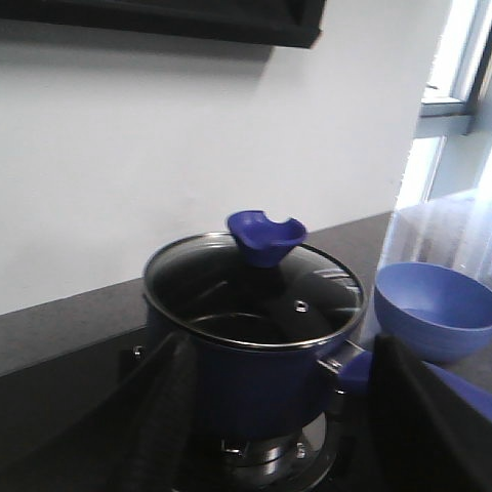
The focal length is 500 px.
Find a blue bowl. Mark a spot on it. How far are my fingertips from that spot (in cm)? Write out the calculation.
Where the fingertips would meet: pixel (284, 369), depth ≈ 11.6 cm
Blue bowl: pixel (444, 315), depth ≈ 63.1 cm
Forward = object depth - fingertip depth = 63.1 - 11.6 = 51.5 cm
Right of the fingertips ≈ 19.6 cm
Down from the fingertips ≈ 7.8 cm
Distance = sqrt(forward^2 + right^2 + down^2) = sqrt(51.5^2 + 19.6^2 + 7.8^2) = 55.7 cm
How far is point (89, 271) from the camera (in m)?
0.590
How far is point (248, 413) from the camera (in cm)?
33.3
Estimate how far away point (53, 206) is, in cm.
52.4
